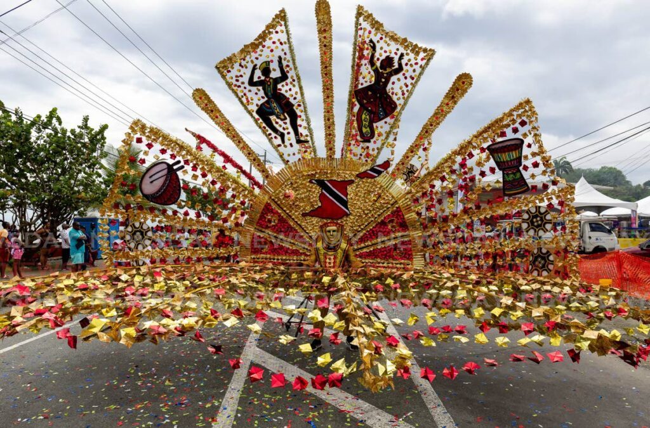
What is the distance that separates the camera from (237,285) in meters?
2.53

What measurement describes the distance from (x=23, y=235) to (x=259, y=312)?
1403cm

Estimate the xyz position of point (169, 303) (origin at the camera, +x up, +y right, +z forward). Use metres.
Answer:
(-0.49, -0.86, 2.10)

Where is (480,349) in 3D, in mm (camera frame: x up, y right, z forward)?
(-1592, 1835, 4488)

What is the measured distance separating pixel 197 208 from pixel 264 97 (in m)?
1.29

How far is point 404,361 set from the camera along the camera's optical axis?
1745 mm

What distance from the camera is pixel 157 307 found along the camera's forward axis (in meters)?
2.03

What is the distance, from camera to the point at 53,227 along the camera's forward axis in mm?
12711

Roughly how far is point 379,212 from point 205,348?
8.57 ft

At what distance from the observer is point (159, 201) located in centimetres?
322

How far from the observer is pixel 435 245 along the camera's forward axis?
140 inches

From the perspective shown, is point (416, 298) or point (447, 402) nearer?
point (416, 298)

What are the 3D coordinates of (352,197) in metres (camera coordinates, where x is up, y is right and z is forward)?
(0.16, 0.26, 3.61)

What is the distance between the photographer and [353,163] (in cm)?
369

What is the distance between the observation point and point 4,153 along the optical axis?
11.3 meters

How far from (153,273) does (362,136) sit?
224 centimetres

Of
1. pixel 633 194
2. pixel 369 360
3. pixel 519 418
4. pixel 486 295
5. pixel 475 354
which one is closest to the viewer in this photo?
pixel 369 360

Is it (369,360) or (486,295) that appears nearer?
(369,360)

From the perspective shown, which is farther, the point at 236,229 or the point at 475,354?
the point at 475,354

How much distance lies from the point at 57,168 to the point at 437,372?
1339 cm

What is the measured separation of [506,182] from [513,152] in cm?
26

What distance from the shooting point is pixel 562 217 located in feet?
10.3

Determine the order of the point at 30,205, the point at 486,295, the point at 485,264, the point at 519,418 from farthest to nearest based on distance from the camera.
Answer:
the point at 30,205 > the point at 485,264 > the point at 519,418 > the point at 486,295
